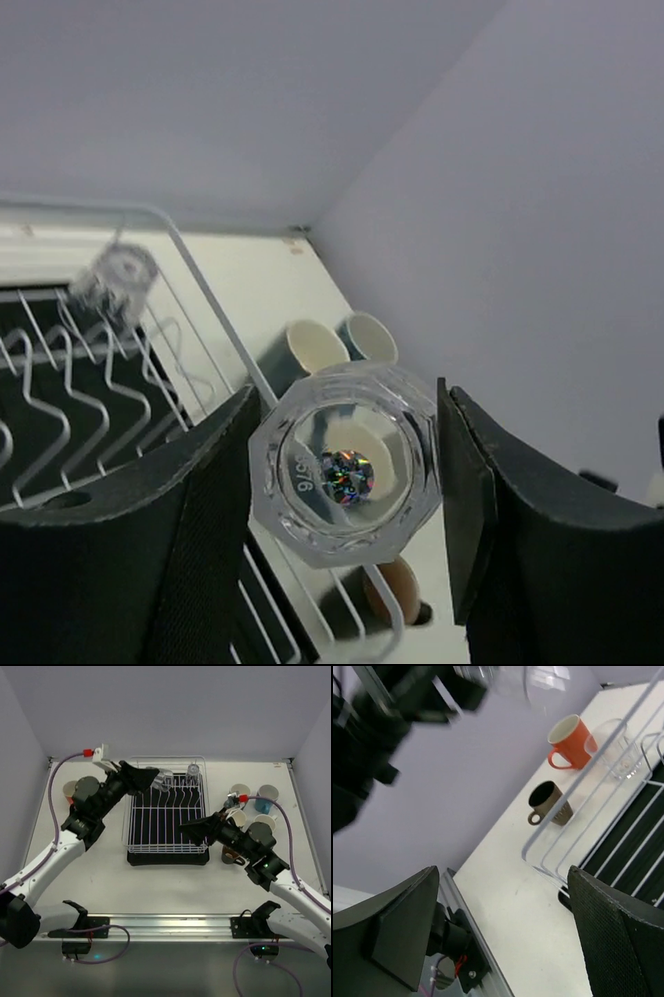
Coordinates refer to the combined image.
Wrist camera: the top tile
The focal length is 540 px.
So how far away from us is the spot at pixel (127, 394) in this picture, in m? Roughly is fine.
0.48m
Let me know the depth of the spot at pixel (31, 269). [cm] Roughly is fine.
56cm
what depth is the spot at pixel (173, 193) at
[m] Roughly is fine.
0.71m
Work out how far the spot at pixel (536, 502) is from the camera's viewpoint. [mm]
69mm
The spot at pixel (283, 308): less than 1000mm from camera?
yes
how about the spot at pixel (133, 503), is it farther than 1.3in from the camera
yes
